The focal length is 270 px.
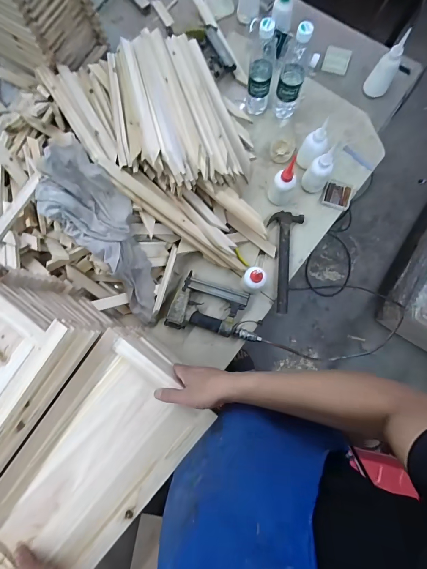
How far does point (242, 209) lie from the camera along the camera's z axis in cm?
69.3

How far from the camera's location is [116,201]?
0.644m

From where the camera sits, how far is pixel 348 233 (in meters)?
1.445

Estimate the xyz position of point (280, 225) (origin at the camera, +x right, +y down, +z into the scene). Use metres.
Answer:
(0.180, -0.160, 0.736)

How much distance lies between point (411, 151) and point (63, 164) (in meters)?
1.794

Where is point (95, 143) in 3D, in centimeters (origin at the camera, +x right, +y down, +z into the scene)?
(-27.2, -32.5, 63.0)

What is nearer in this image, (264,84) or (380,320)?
(264,84)

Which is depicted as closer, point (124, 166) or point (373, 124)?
point (124, 166)

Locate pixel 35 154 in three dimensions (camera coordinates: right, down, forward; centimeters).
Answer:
(-39.3, -28.8, 60.4)

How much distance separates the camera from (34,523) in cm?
47.9

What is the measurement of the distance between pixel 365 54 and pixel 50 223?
1.009 meters

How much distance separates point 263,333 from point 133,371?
88.7cm

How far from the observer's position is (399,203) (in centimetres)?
157.7

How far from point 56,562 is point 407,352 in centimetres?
144.8

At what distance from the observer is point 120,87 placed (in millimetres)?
684

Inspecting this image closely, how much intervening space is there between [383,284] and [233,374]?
4.056 feet

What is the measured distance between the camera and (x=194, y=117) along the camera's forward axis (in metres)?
0.661

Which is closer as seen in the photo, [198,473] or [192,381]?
[198,473]

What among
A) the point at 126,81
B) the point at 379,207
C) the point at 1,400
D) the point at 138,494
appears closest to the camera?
the point at 1,400

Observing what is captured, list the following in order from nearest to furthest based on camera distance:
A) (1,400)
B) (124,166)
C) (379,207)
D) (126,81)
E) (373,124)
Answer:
(1,400) → (124,166) → (126,81) → (373,124) → (379,207)

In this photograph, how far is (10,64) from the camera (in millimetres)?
820

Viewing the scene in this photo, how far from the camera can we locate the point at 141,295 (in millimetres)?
708

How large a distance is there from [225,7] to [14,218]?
887 millimetres
